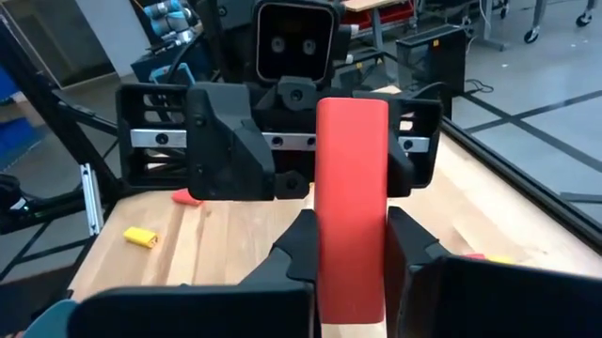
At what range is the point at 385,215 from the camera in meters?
0.102

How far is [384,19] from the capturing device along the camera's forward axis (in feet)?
12.442

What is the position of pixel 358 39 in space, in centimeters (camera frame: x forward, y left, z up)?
(405.8, -75.8, 175.5)

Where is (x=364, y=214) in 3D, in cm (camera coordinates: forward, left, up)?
(10.0, -2.0, -1.4)

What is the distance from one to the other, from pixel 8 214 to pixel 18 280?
1781mm

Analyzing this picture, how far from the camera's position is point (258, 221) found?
1.699 ft

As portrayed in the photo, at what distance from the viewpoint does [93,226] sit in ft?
2.011

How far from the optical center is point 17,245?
2.272m

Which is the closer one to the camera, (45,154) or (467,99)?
(467,99)

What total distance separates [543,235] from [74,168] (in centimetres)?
369.6

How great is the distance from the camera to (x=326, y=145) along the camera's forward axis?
0.101 meters

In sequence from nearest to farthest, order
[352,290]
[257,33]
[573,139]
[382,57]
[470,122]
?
1. [352,290]
2. [257,33]
3. [573,139]
4. [470,122]
5. [382,57]

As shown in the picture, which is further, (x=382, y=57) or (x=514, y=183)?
(x=382, y=57)

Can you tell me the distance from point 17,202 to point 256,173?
0.878m

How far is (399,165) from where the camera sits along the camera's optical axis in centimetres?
10.8

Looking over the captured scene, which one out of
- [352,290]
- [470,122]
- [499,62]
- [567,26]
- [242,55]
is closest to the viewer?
[352,290]

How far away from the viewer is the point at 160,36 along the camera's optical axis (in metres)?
2.432

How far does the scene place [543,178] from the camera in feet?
4.917

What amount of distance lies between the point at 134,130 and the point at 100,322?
5.21 inches

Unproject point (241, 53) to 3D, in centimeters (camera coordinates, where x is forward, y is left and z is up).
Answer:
(22.7, 4.5, 8.7)

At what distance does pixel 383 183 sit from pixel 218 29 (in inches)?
7.12

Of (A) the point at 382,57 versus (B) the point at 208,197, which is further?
(A) the point at 382,57

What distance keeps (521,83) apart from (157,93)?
2885mm
